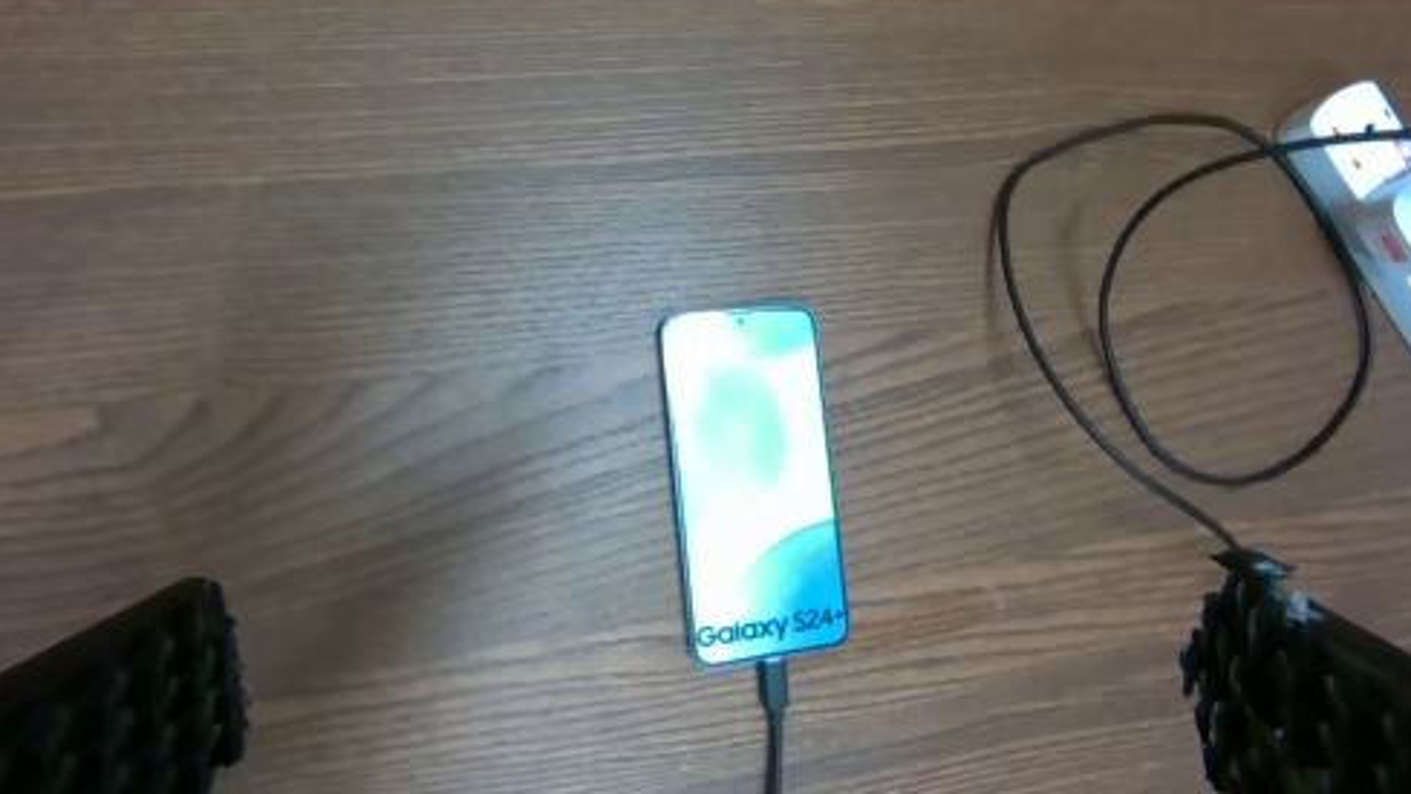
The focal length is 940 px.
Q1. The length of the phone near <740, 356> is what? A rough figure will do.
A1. 6in or so.

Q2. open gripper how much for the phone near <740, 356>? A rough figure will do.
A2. Something like 3in.

